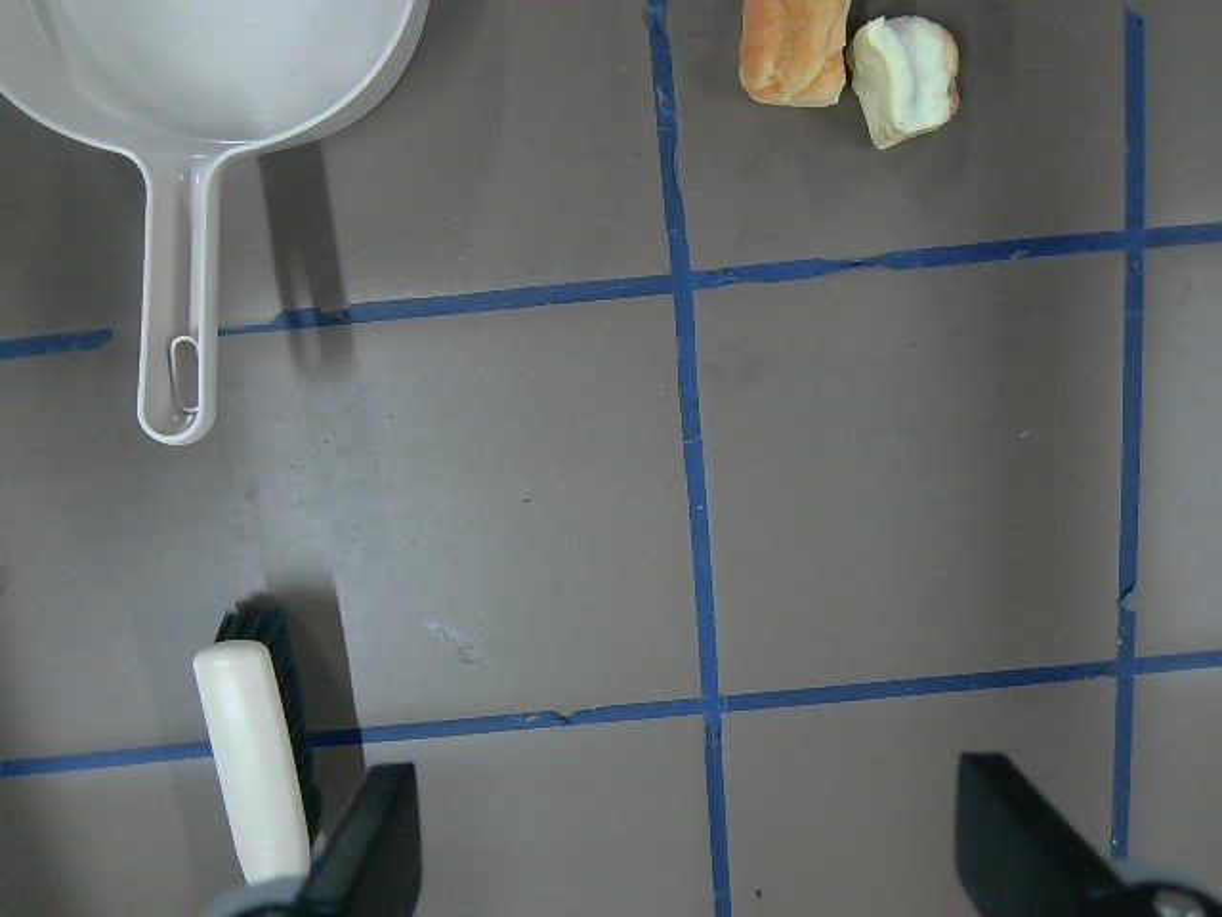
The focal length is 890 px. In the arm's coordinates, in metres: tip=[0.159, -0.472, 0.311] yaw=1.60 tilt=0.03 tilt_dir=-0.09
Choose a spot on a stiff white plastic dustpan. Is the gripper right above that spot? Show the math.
Stiff white plastic dustpan: at (184, 86)
Where the gripper would land: (640, 483)
Gap right in the picture ≈ -0.226 m
Gap up in the picture ≈ 0.208 m
Picture right, in the arm's axes = (cos(yaw), sin(yaw)) = (cos(1.60), sin(1.60)) = (-0.029, 1.000)
Picture up, in the arm's axes = (-sin(yaw), cos(yaw)) = (-1.000, -0.029)
Move = gap right * picture right + gap up * picture up = -0.226 * (-0.029, 1.000) + 0.208 * (-1.000, -0.029) = (-0.201, -0.232) m
New position = tip + move = (0.159, -0.472) + (-0.201, -0.232) = (-0.042, -0.704) m
Length of the move = sqrt((-0.201)^2 + (-0.232)^2) = 0.307 m
Lined up (within 0.02 m)? 0.307 >= 0.02, so no
